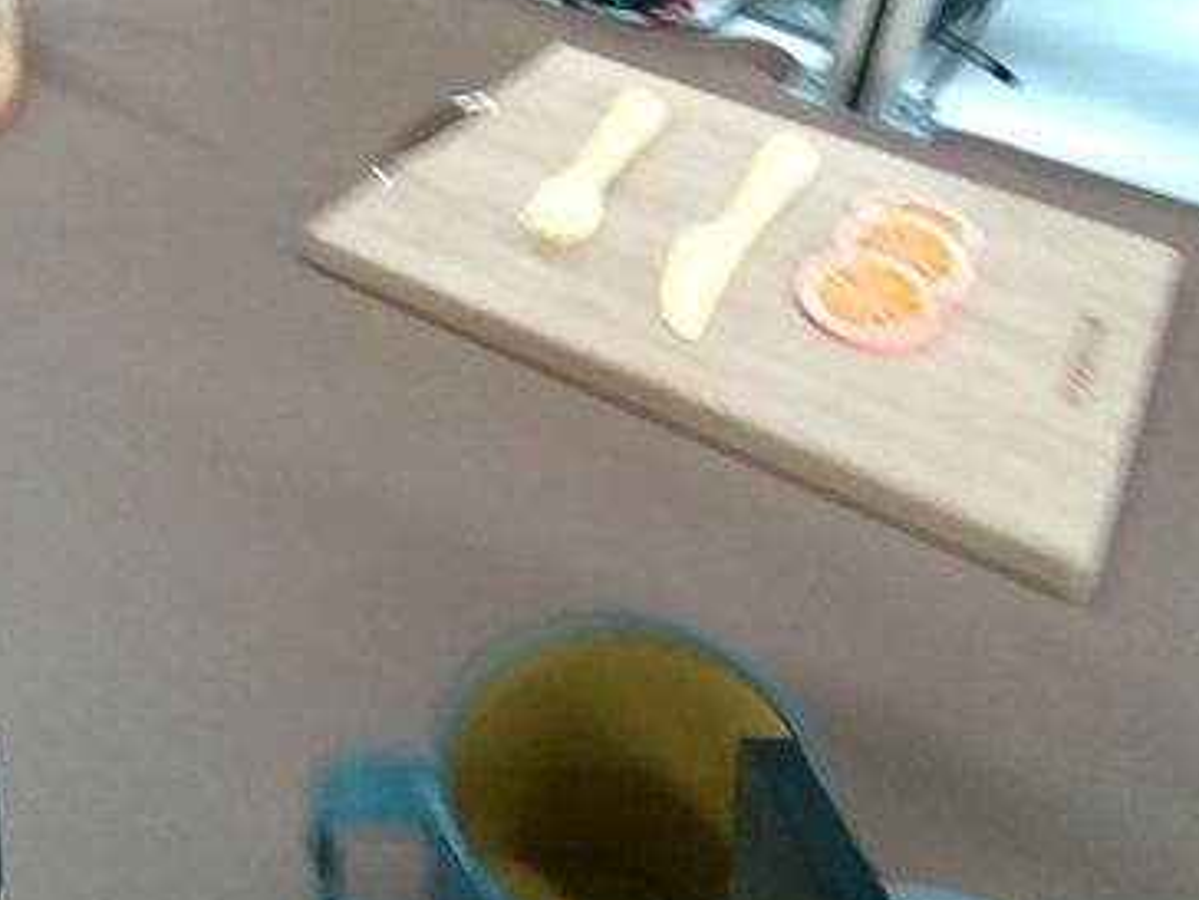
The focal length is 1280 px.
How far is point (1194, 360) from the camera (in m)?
0.551
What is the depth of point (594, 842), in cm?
33.2
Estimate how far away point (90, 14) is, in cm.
74.3
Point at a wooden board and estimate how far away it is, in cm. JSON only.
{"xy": [986, 443], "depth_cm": 47.4}
